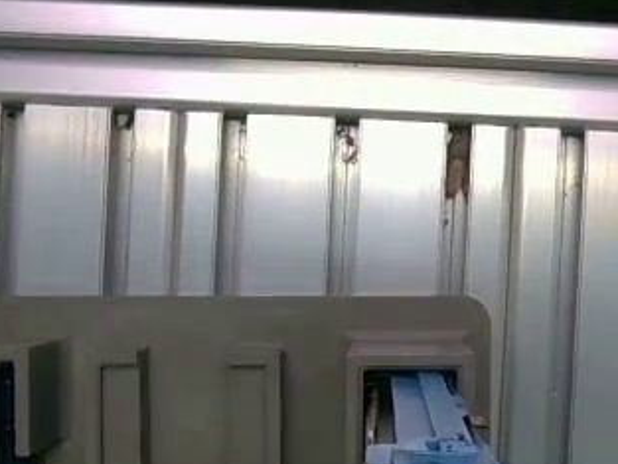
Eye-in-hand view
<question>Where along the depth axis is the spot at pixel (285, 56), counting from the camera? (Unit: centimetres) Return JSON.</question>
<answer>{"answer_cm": 28}</answer>
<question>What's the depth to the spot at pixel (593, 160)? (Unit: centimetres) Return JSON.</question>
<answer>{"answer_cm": 27}</answer>
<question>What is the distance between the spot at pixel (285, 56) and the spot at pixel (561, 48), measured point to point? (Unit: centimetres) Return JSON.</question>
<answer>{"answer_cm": 10}</answer>
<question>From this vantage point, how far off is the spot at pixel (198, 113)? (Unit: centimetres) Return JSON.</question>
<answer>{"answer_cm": 29}</answer>
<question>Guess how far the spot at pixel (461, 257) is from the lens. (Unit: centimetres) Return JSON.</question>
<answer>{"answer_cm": 28}</answer>
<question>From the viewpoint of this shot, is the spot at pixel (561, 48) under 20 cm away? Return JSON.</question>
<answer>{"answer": false}</answer>
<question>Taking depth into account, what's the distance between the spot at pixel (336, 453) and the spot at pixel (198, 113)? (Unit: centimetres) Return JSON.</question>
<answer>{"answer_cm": 13}</answer>
